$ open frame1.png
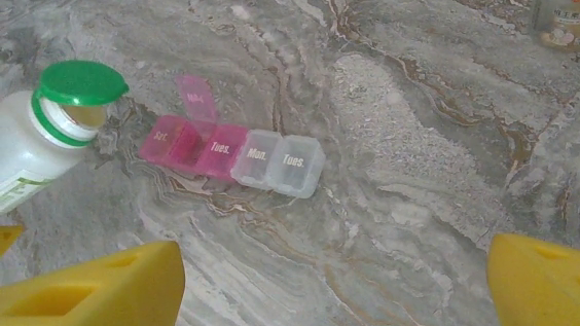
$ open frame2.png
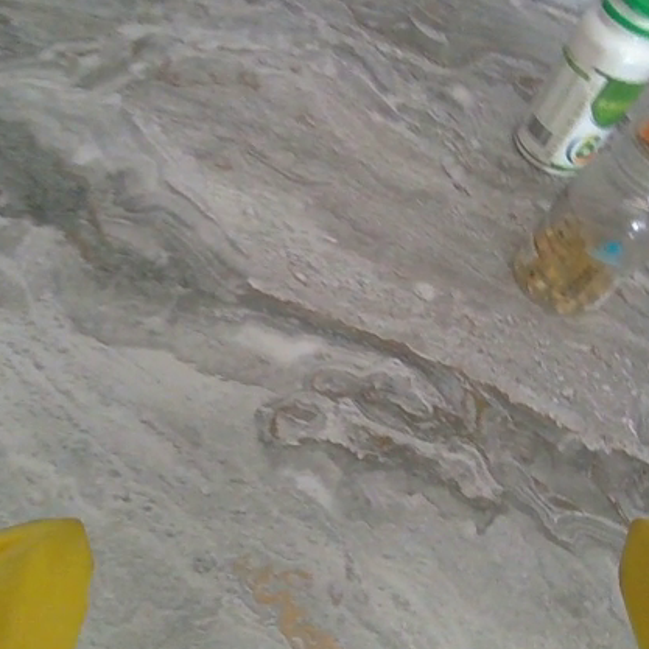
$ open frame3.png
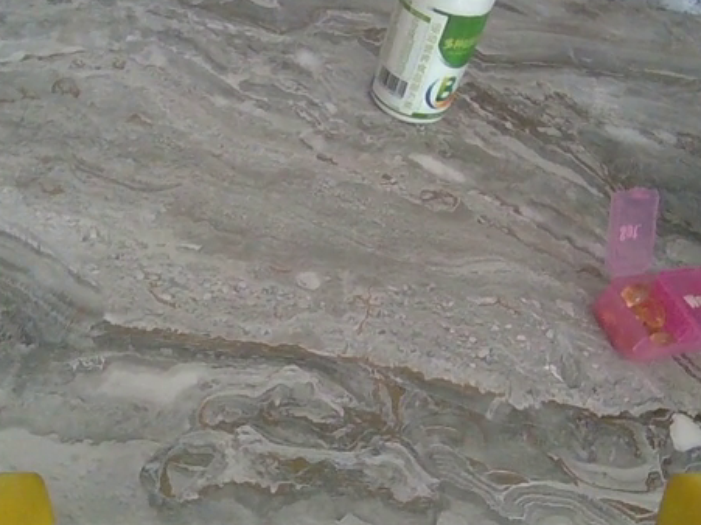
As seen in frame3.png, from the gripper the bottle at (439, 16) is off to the right.
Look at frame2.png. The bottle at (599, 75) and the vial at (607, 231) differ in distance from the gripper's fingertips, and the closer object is the vial.
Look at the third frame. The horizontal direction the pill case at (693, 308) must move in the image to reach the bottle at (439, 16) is left.
